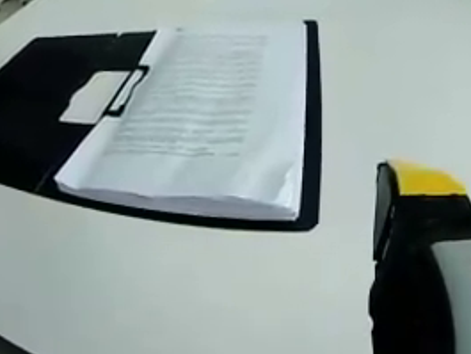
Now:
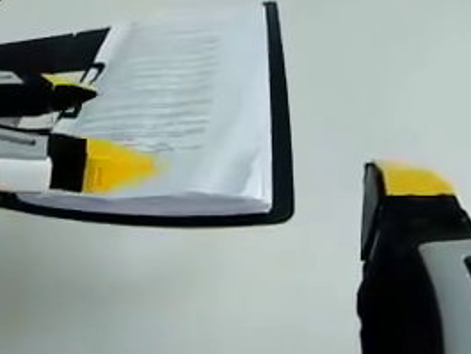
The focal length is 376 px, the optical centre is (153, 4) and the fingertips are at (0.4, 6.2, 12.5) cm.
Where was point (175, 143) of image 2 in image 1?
[214, 148]
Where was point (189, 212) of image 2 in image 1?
[224, 214]
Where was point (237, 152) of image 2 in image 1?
[272, 162]
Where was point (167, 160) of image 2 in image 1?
[207, 165]
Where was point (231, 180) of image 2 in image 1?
[265, 188]
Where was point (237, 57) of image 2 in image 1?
[276, 72]
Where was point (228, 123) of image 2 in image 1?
[265, 135]
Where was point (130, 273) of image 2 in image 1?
[165, 266]
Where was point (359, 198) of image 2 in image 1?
[373, 199]
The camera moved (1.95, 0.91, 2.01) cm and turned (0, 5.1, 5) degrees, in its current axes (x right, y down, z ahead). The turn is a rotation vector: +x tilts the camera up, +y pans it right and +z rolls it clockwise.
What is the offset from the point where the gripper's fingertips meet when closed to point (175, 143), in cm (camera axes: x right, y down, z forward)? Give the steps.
Match in image 1: (214, 148)
Lens distortion: too large to triangulate
Depth by eye ≈ 29.3 cm
Right of the camera ≈ 1.7 cm
Down from the camera ≈ 11.4 cm
From the fingertips = (right, down, depth) − fingertips = (1.7, 11.4, 29.3) − (0.4, 6.2, 12.5) = (1.3, 5.2, 16.8) cm
Is that point where the fingertips would close? no
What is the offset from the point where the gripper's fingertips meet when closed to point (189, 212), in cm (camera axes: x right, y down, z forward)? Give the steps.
Match in image 1: (224, 214)
Lens distortion: too large to triangulate
Depth by eye ≈ 23.6 cm
Right of the camera ≈ 2.5 cm
Down from the camera ≈ 14.8 cm
From the fingertips = (right, down, depth) − fingertips = (2.5, 14.8, 23.6) − (0.4, 6.2, 12.5) = (2.1, 8.6, 11.1) cm
Is that point where the fingertips would close? no
